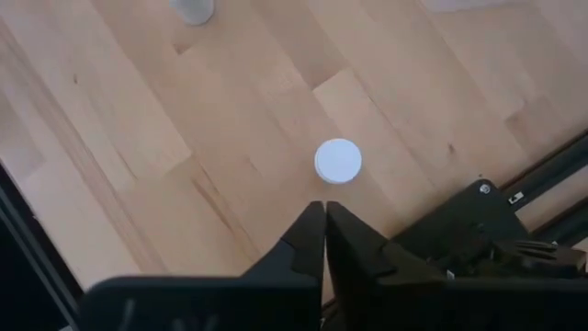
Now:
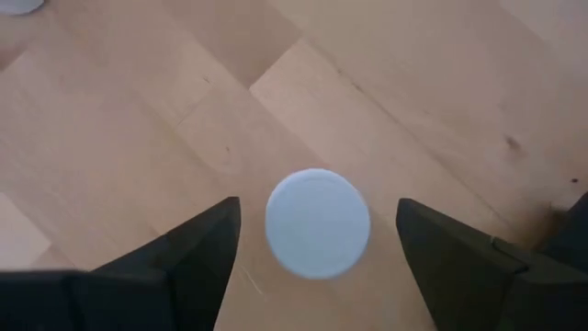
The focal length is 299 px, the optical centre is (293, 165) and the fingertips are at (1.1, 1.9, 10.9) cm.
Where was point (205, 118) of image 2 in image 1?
[285, 102]
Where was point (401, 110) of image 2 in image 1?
[394, 118]
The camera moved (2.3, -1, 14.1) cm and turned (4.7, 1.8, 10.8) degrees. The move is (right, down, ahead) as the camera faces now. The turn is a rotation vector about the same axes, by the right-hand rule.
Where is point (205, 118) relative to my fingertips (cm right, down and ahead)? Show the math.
In image 1: (285, 102)
Lens distortion: small
Corrected for the turn = (285, 102) rotated by (-4.7, -1.8, -10.8) degrees = (267, 130)
Shift in x = 267 − 205 = 62 px
Pixels from centre = 267 − 293 = -26 px
Depth = (focal length × move right − pixels from centre × move ahead) ÷ shift = (299 × 2.3 − (-26) × 14.1) ÷ 62 = (687.7 − (-366.6)) ÷ 62 = 1054.3 ÷ 62 = 17.0 cm
Right of the camera = (x − centre x) × depth ÷ focal length = (205 − 293) × 17.0 ÷ 299 = -5.0 cm
Down from the camera = (y − centre y) × depth ÷ focal length = (118 − 165) × 17.0 ÷ 299 = -2.7 cm
Offset = (right, down, depth) − fingertips = (-5.0, -2.7, 17.0) − (1.1, 1.9, 10.9) = (-6.1, -4.6, 6.1) cm
Between the fingers? no
